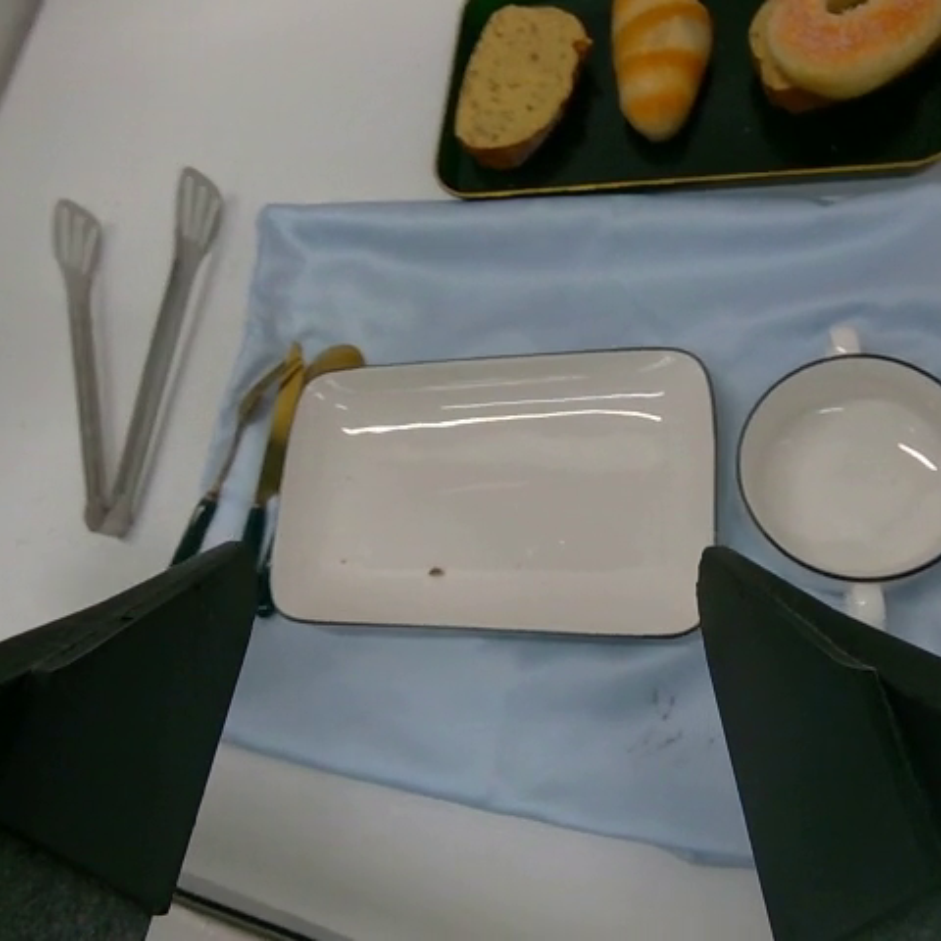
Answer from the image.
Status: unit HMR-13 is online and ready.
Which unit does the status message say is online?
HMR-13
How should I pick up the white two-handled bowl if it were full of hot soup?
Hold both handles and keep it level.
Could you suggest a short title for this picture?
Table Setting on Blue Cloth
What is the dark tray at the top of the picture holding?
The dark tray is holding pieces of bread, including a slice and a ring-shaped one.
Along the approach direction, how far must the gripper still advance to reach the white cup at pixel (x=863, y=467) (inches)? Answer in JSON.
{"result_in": 6.2}
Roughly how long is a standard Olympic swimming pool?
An Olympic swimming pool is 50 metres long.
